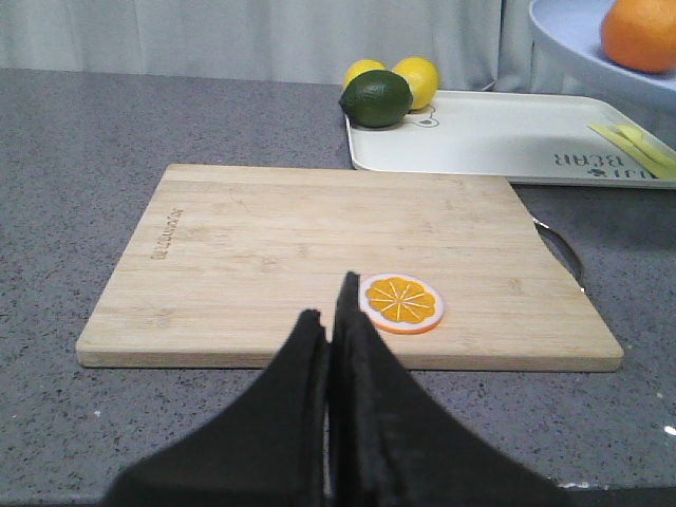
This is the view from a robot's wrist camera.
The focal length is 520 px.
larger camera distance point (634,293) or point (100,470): point (634,293)
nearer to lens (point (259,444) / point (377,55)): point (259,444)
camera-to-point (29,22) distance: 0.73 m
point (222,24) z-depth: 0.74 m
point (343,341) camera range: 0.11 m
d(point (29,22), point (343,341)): 0.82 m
